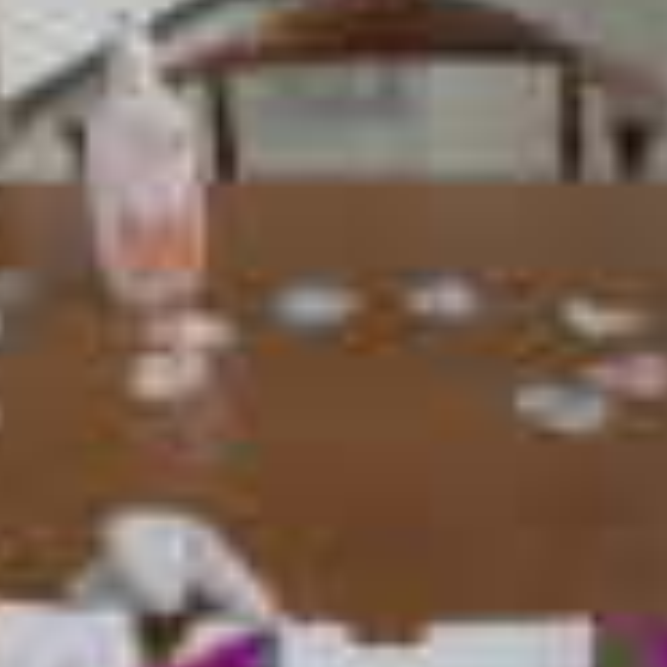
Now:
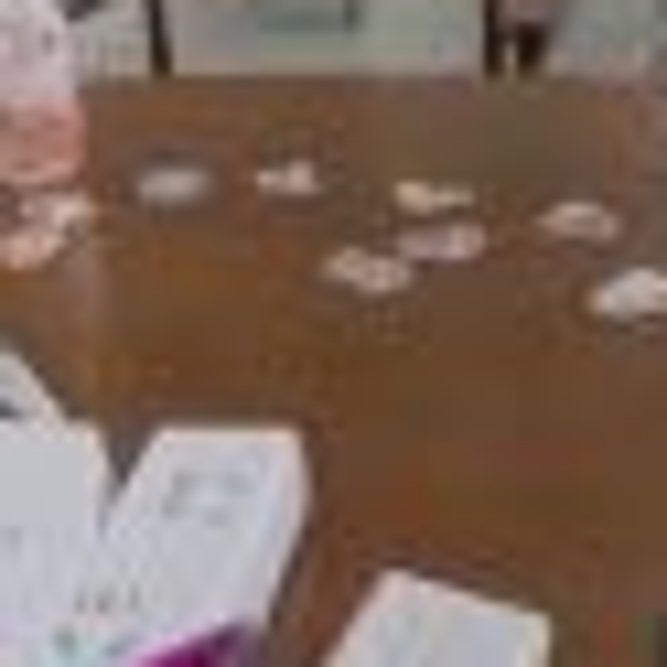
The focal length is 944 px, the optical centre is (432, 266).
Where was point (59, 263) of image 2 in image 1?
[203, 395]
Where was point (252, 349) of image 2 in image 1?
[461, 504]
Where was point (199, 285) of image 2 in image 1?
[376, 425]
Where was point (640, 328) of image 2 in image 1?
out of view
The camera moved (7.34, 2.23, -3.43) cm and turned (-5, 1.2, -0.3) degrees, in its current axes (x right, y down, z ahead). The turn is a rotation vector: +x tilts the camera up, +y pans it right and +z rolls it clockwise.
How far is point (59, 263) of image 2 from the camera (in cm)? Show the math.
In image 1: (203, 395)
Lens distortion: too large to triangulate
Depth by eye: about 42.7 cm
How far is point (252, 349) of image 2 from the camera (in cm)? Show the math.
In image 1: (461, 504)
Lens distortion: small
Corrected for the turn = (461, 504) rotated by (5, -1.2, 0.3) degrees = (440, 418)
Shift in x = 440 - 252 = 188 px
Pixels from centre = 440 - 432 = 8 px
Depth = (focal length * move right - pixels from centre * move ahead) / shift = (944 * 7.34 - 8 * (-3.43)) / 188 = (6928.96 - (-27.44)) / 188 = 6956.4 / 188 = 37.0 cm
